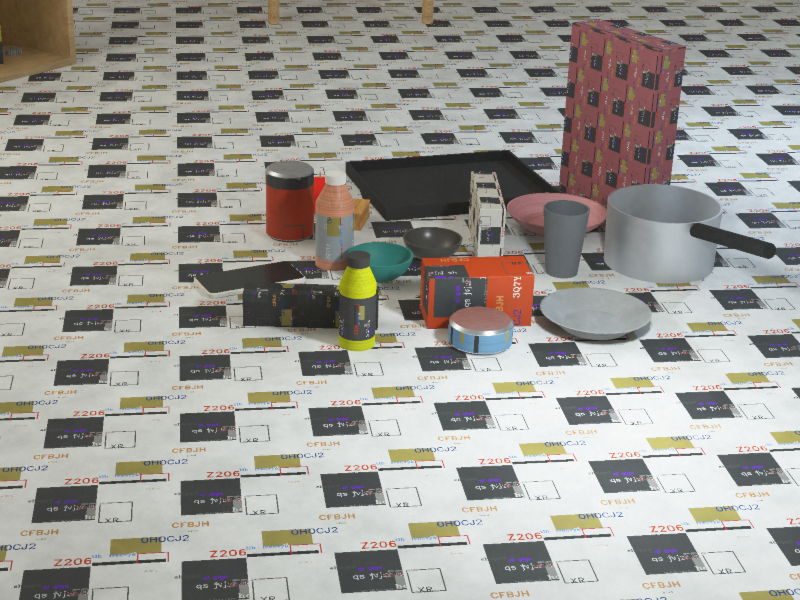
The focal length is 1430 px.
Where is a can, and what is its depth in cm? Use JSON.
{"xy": [480, 331], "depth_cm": 184.3}
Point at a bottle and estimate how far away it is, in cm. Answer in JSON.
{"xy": [357, 304], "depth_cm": 183.0}
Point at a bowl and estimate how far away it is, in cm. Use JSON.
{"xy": [386, 259], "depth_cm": 210.9}
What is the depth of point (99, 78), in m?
2.995
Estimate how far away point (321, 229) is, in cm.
207.9
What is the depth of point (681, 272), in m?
2.088
